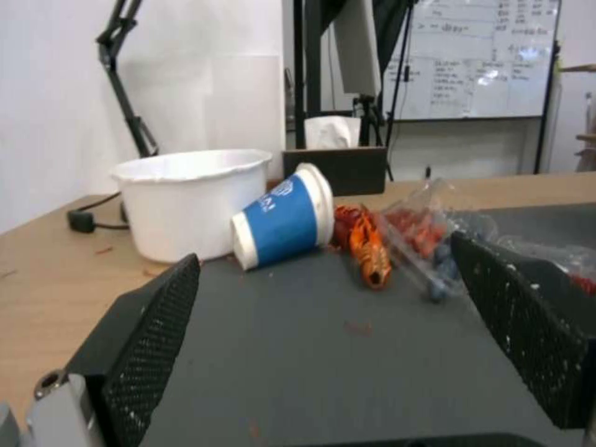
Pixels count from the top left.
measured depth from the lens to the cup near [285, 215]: 14.7 inches
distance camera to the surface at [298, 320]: 11.4 inches
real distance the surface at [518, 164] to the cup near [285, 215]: 136.3 inches
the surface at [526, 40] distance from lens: 98.8 inches
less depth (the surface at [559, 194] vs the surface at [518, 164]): the surface at [559, 194]
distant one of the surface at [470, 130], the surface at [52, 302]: the surface at [470, 130]
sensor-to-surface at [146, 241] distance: 15.5 inches
